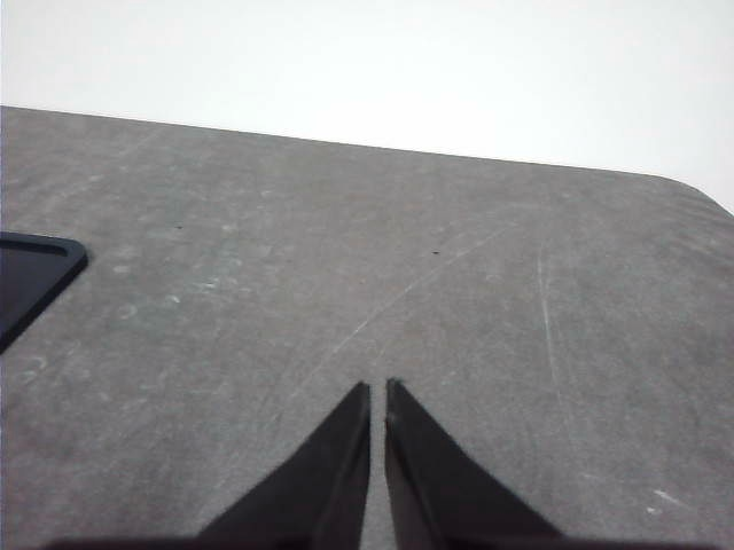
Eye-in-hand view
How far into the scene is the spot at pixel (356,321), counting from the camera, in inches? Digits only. 14.4
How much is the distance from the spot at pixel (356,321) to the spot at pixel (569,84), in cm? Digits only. 48.5
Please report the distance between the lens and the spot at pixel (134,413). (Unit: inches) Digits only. 10.8
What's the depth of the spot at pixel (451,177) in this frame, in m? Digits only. 0.644
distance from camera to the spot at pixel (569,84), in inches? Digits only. 26.2
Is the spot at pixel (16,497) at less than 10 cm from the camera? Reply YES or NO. NO
